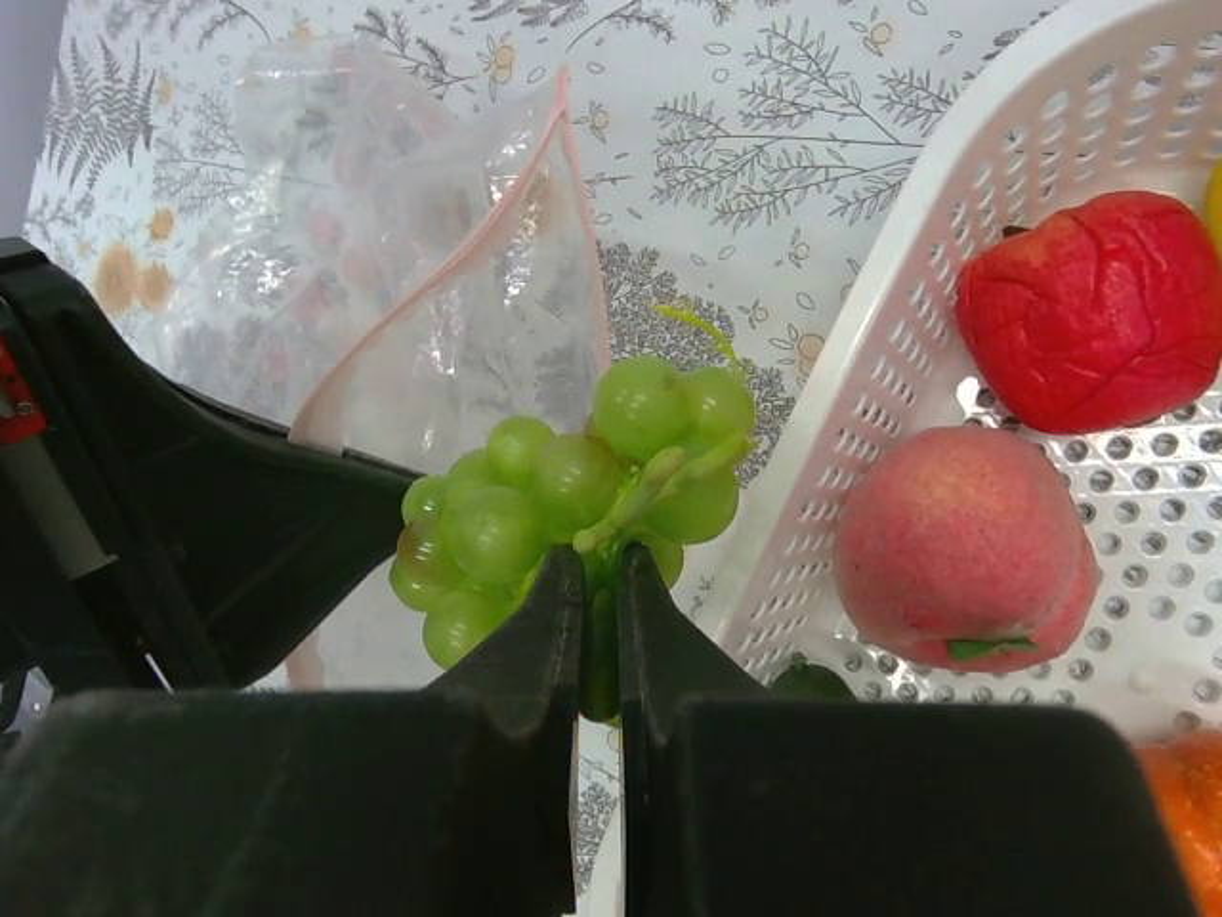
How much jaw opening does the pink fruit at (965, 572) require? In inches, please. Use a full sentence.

The span of the pink fruit at (965, 572) from edge to edge is 2.9 inches.

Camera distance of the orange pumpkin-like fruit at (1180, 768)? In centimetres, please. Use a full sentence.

In this image, the depth of the orange pumpkin-like fruit at (1180, 768) is roughly 20.7 centimetres.

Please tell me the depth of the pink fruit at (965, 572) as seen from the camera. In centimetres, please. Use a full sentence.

The camera is separated from the pink fruit at (965, 572) by 19.6 centimetres.

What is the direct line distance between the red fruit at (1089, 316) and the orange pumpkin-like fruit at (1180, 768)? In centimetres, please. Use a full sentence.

The Euclidean distance from the red fruit at (1089, 316) to the orange pumpkin-like fruit at (1180, 768) measures 12.9 centimetres.

